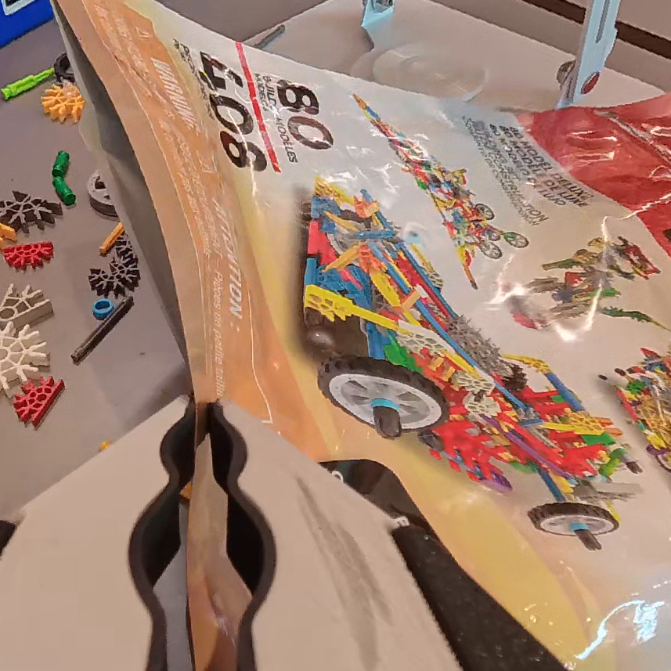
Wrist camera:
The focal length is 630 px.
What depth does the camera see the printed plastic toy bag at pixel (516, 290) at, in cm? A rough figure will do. 28cm.
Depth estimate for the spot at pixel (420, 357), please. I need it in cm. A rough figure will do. 23cm.
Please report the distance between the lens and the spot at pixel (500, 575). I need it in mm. 189mm.
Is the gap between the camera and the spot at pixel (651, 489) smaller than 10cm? Nope.
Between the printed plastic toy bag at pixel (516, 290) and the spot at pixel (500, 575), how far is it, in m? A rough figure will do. 0.12m.
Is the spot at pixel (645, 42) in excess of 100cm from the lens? Nope.
